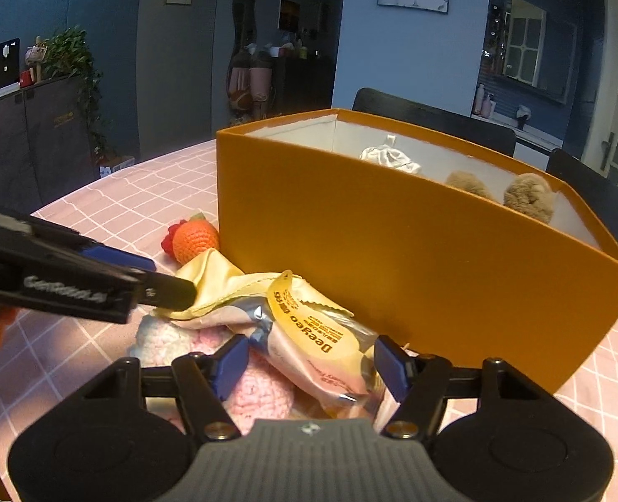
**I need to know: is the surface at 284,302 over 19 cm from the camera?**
no

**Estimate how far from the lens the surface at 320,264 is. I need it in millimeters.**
about 202 mm

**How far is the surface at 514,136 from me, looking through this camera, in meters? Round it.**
about 0.56 m

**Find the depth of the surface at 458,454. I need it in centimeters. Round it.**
about 4 cm

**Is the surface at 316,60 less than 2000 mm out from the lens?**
no

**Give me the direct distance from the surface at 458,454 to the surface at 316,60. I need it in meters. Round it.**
about 3.64 m

